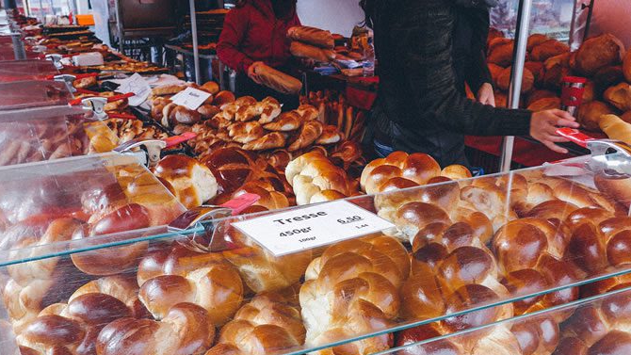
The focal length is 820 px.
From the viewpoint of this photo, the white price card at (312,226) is 98.6 centimetres away.
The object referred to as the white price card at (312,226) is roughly 19.2 centimetres long.
